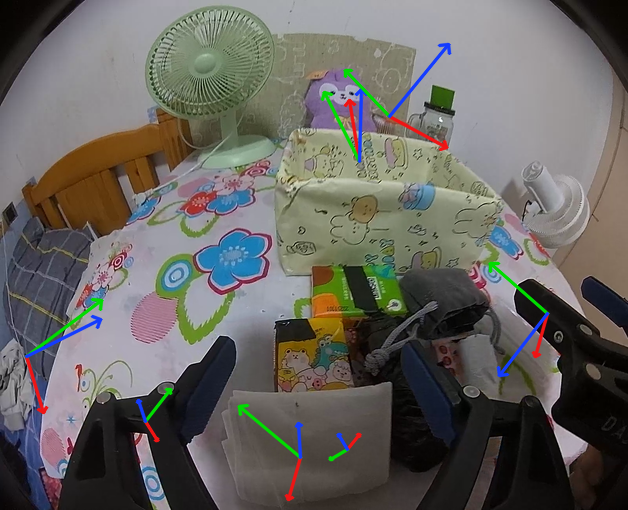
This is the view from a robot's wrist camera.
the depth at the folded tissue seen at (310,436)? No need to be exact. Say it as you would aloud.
Ten centimetres.
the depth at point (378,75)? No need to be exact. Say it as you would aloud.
Forty-two centimetres.
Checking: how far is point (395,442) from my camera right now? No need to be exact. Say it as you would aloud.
Eleven centimetres.
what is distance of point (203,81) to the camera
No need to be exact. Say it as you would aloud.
Twenty-five centimetres.
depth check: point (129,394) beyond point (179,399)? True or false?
True.
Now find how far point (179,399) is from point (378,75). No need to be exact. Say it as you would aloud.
Sixty-five centimetres.
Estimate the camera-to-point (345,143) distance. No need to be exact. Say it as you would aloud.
Twenty-six centimetres.
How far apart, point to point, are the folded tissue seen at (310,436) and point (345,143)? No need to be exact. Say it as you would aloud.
Twenty-nine centimetres.
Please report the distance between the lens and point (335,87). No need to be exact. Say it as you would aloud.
Thirty-nine centimetres.
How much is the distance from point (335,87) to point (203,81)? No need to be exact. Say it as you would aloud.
Twenty-seven centimetres.
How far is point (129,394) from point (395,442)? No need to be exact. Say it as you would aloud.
Twenty centimetres.
